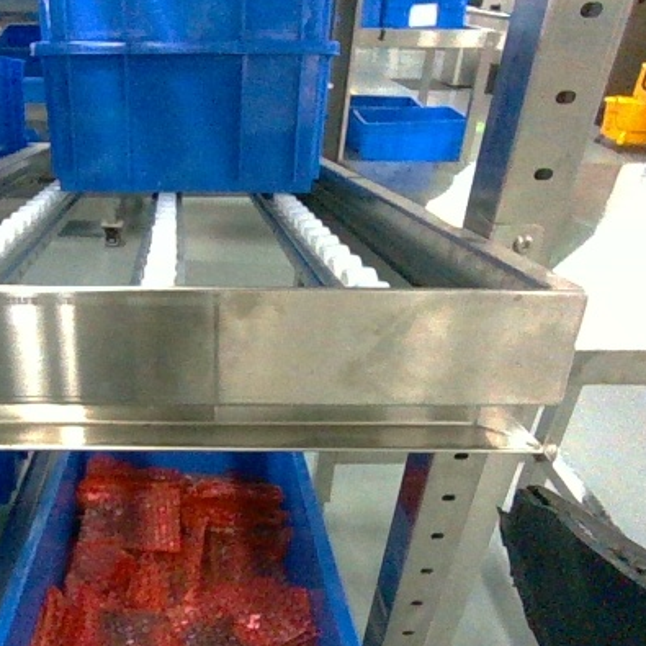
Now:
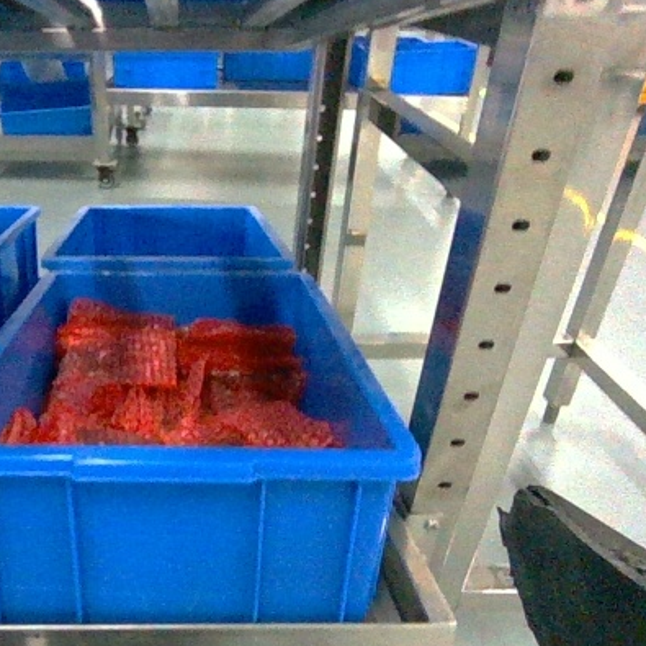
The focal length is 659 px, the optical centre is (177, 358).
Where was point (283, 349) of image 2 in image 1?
[271, 504]
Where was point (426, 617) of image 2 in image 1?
out of view
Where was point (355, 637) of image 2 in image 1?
out of view
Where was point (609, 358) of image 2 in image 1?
[568, 472]
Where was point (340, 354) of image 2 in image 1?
[313, 543]
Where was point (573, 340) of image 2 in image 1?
[540, 449]
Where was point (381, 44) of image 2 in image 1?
hidden
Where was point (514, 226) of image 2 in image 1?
[446, 494]
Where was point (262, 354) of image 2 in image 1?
[253, 511]
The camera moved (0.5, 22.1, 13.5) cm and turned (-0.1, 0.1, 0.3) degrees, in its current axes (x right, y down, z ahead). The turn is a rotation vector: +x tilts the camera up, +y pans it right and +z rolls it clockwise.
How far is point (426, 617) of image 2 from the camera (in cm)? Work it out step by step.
In image 1: out of view, so can't triangulate
Depth by eye ~ 51.1 cm
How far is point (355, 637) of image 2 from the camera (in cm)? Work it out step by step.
In image 1: out of view, so can't triangulate
Depth by eye ~ 50.0 cm
